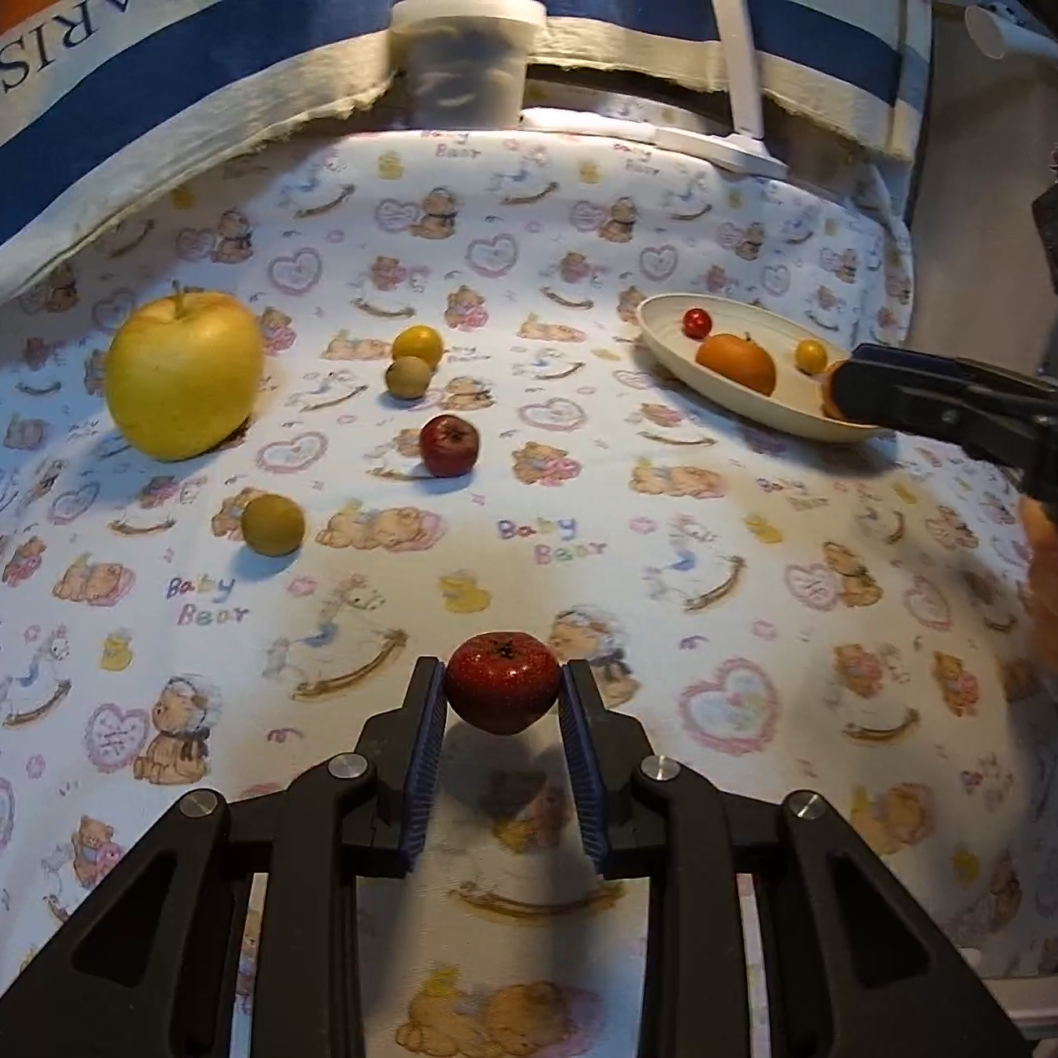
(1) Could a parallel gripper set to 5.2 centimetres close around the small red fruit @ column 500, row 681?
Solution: Yes.
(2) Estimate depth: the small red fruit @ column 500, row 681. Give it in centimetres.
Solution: About 10.9 centimetres.
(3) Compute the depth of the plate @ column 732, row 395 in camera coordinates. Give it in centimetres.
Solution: About 23.7 centimetres.
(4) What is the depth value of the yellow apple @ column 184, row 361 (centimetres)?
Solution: About 17.8 centimetres.
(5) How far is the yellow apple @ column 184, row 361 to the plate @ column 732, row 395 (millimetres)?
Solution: About 269 millimetres.
